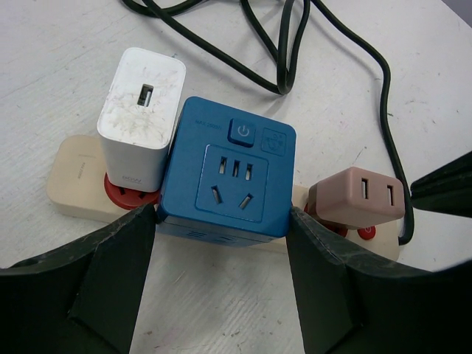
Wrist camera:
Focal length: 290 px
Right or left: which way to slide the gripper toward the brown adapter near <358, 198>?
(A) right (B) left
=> A
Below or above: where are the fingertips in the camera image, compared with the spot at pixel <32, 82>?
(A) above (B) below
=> B
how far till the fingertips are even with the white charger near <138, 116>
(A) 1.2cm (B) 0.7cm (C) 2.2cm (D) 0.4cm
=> C
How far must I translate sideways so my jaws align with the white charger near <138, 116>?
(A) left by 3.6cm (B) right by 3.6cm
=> A
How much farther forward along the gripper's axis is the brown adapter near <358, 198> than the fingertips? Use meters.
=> 0.013m
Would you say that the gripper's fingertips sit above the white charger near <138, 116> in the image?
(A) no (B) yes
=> A
